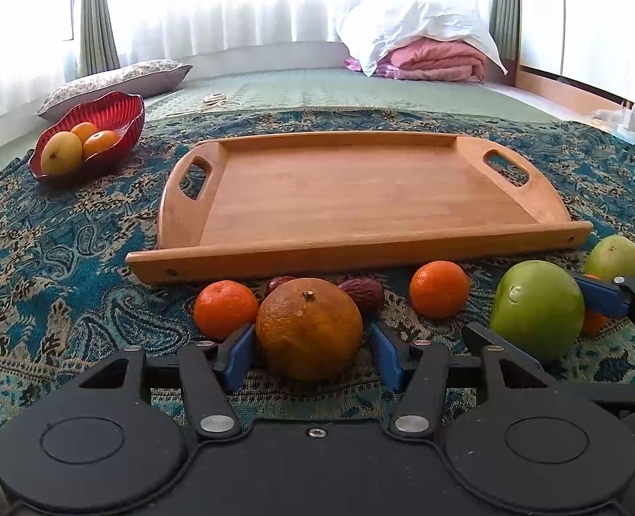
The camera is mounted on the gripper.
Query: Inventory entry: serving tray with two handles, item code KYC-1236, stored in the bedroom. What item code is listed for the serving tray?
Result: KYC-1236
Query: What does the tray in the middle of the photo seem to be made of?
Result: It seems to be made of wood.
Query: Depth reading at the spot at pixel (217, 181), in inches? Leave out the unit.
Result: 12.9
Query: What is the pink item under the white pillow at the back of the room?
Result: Folded pink bedding
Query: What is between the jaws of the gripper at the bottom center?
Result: A large brownish-orange round fruit
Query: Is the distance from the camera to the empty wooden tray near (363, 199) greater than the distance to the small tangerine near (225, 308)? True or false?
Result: True.
